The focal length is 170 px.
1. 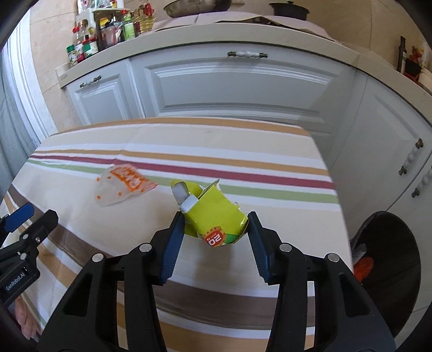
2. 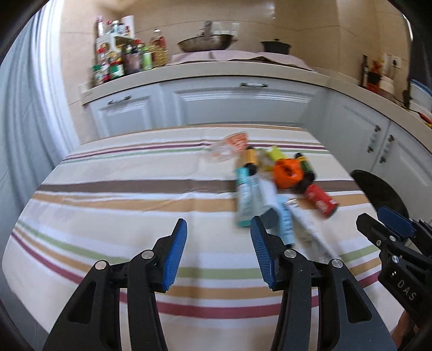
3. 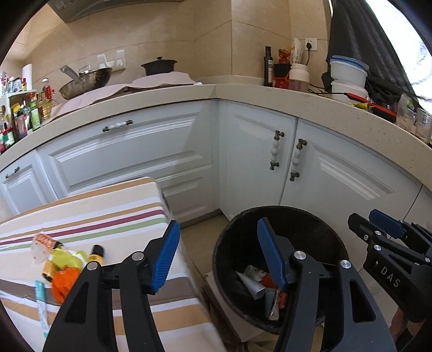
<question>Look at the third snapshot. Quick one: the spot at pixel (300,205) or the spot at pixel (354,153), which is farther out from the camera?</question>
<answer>The spot at pixel (300,205) is the more distant one.</answer>
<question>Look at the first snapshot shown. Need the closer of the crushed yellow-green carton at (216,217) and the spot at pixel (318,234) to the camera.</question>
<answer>Pretty sure it's the crushed yellow-green carton at (216,217).</answer>
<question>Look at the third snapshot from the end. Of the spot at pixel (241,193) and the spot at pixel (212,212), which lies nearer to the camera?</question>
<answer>The spot at pixel (212,212) is nearer.</answer>
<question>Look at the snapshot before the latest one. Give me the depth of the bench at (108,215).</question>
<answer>Around 0.199 metres.</answer>
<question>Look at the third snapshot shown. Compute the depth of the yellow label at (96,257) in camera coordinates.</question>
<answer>The camera is 0.153 metres from the yellow label at (96,257).</answer>
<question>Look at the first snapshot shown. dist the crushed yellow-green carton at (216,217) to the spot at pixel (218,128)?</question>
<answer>They're about 0.176 metres apart.</answer>
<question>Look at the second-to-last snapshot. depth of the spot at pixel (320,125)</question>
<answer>Roughly 0.742 metres.</answer>
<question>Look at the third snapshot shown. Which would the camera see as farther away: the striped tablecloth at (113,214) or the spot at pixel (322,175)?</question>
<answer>The spot at pixel (322,175) is the more distant one.</answer>
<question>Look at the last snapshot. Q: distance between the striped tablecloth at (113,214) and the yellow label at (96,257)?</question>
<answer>Approximately 0.105 metres.</answer>
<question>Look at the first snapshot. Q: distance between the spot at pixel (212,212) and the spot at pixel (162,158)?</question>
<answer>roughly 0.136 metres</answer>
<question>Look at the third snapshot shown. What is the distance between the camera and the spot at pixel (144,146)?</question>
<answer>0.597 metres, roughly.</answer>
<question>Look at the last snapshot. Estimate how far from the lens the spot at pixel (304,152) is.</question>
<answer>It's roughly 0.374 metres from the lens.</answer>
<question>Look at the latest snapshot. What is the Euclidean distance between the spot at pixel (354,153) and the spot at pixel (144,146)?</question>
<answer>I'd say 0.673 metres.</answer>
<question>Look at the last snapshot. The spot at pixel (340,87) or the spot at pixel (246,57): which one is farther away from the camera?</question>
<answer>The spot at pixel (246,57) is further.</answer>
